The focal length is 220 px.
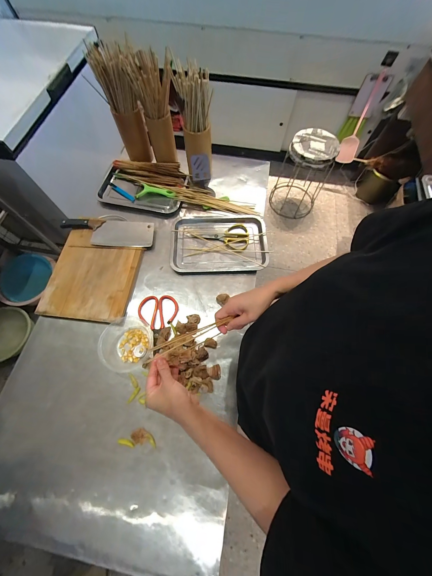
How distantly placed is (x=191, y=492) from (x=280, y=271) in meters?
1.253

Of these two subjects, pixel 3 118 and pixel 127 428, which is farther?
pixel 3 118

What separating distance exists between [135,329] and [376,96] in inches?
70.72

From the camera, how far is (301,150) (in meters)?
1.280

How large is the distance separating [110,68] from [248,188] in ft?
1.731

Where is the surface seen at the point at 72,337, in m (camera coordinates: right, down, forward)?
(-0.394, 0.136, 0.594)

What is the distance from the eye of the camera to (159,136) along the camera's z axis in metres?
0.746

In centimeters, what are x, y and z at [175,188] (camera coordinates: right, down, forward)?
(-14.4, -35.6, 77.1)

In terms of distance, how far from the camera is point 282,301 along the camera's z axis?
400 mm

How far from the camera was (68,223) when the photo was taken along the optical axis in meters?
0.704

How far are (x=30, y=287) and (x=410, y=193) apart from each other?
7.873ft

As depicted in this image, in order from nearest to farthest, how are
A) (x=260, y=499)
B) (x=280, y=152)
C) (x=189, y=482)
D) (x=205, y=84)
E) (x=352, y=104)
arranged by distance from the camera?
(x=260, y=499) → (x=189, y=482) → (x=205, y=84) → (x=352, y=104) → (x=280, y=152)

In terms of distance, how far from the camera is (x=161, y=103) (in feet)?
2.165

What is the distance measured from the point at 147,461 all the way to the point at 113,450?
0.083 meters

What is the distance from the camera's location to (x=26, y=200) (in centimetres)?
115.2

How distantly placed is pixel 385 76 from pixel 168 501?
2.033 meters

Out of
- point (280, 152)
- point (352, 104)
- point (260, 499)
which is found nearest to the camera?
point (260, 499)

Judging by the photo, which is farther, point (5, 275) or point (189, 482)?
point (5, 275)

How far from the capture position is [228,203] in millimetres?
750

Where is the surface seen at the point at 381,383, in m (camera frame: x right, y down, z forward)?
(0.275, 0.159, 0.359)

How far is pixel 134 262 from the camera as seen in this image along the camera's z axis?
66.5cm

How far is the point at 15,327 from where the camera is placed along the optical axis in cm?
131.0

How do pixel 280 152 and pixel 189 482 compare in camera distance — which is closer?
pixel 189 482
